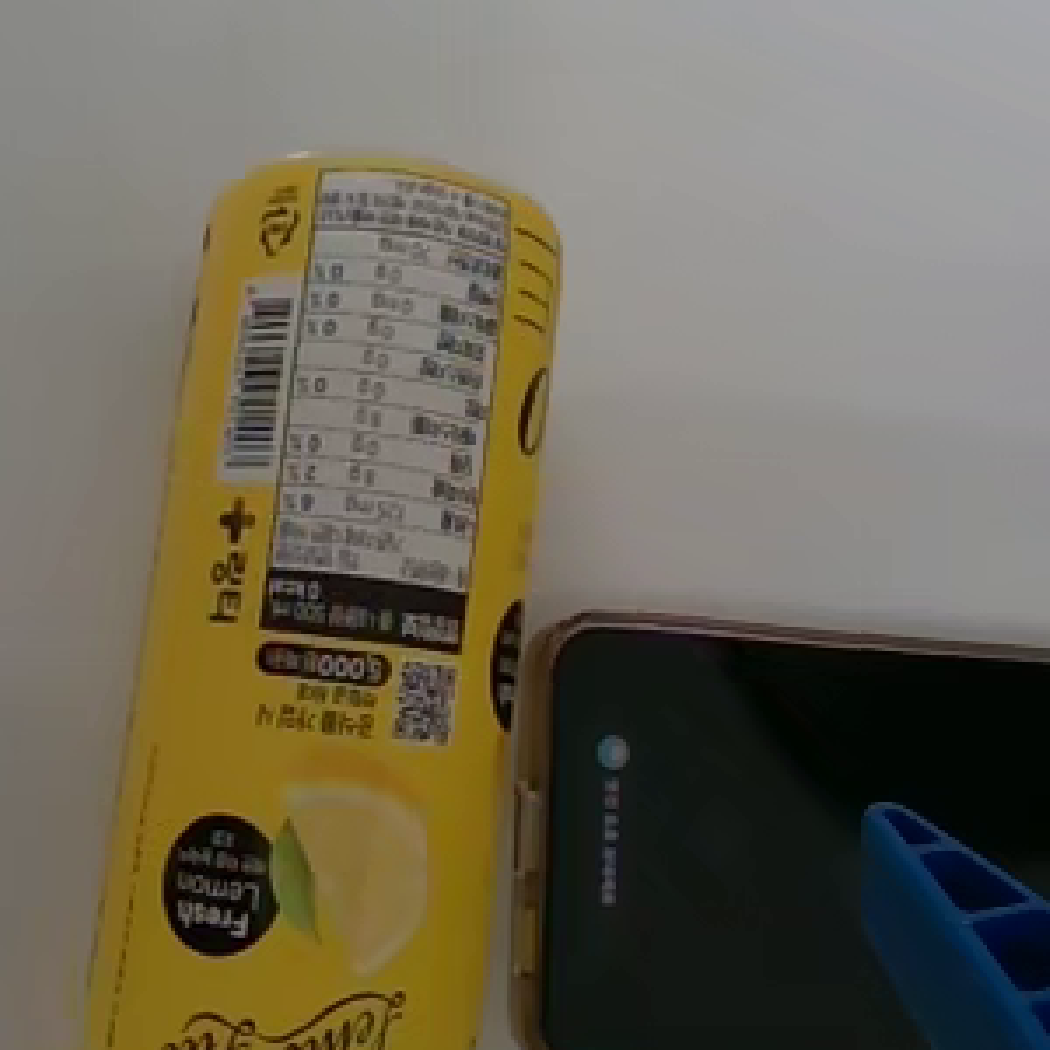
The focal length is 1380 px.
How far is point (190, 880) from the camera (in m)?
0.20
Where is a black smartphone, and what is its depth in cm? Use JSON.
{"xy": [750, 852], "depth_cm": 24.2}
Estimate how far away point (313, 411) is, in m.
0.21
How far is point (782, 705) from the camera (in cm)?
24.8
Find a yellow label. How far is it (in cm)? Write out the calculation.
Location: (341, 740)
Edge pixels: (140, 674), (508, 718)
Span in pixels = √((508 − 140)² + (718 − 674)²) = 371 px
Physical span ≈ 5.8 cm
Depth = focal length × physical span ÷ span in pixels = 1380 × 5.8 ÷ 371 = 21.6 cm
